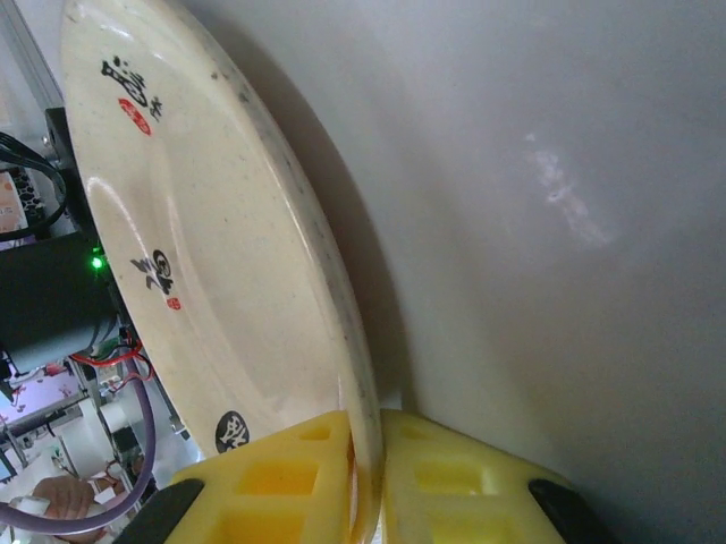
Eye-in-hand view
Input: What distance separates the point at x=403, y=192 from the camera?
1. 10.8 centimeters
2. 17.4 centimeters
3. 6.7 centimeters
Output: 3
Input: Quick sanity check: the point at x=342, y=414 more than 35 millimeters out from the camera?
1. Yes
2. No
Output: 1
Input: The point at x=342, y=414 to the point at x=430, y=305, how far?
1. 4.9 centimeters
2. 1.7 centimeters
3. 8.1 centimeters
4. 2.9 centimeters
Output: 4
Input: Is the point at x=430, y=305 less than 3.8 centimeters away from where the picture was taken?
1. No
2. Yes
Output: 1
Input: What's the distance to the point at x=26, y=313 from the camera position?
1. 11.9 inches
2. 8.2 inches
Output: 2
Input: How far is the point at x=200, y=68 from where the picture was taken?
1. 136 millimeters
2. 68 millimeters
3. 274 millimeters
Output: 2
